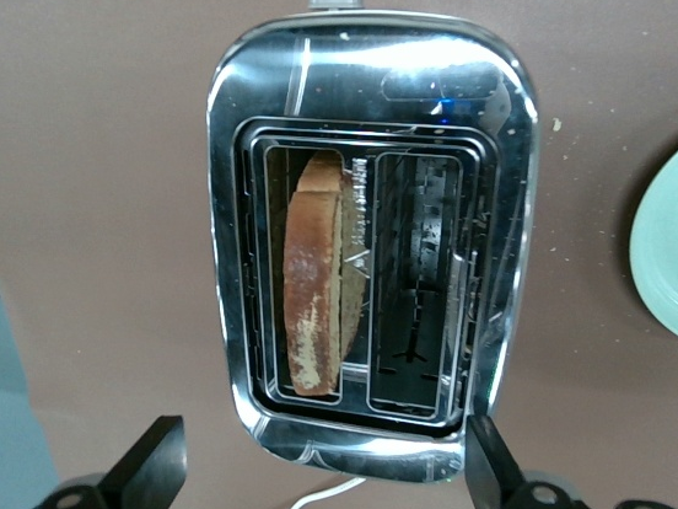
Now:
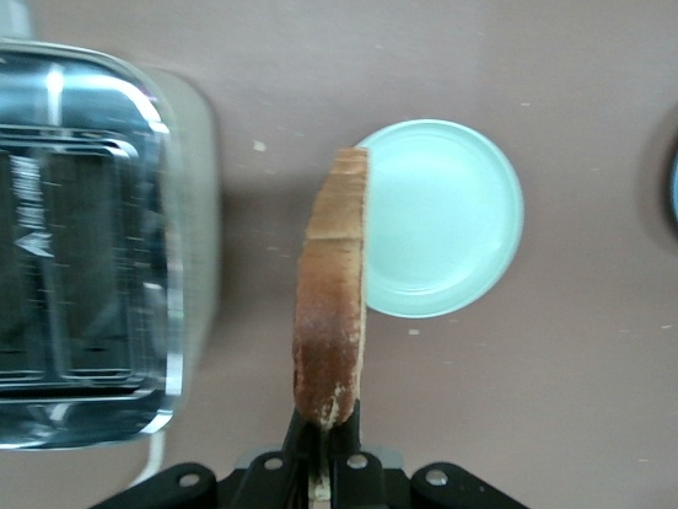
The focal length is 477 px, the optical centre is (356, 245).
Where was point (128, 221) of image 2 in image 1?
[473, 244]
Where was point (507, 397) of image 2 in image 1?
out of view
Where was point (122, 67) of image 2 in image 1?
[492, 39]
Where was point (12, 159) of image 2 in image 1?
[353, 162]
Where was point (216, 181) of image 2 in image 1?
hidden
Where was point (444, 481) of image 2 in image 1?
on the gripper
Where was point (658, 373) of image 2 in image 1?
out of view
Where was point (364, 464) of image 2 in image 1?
on the gripper
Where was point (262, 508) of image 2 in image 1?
on the gripper
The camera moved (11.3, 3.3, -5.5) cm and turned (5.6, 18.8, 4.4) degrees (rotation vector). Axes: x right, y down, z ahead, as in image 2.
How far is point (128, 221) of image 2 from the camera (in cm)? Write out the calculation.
Same point in image 1: (473, 244)
Lens distortion: small
Without the rotation = (473, 244) rotated by (-5.6, -18.8, -4.4) degrees = (316, 288)
Shift in x = 316 − 128 = 188 px
Pixels from centre = 316 − 356 = -40 px
Depth = (focal length × move right − pixels from centre × move ahead) / shift = (477 × 11.3 − (-40) × (-5.5)) / 188 = (5390.1 − 220) / 188 = 5170.1 / 188 = 27.5 cm
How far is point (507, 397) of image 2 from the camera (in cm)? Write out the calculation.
Same point in image 1: out of view, so can't triangulate
Estimated depth ≈ 56.7 cm
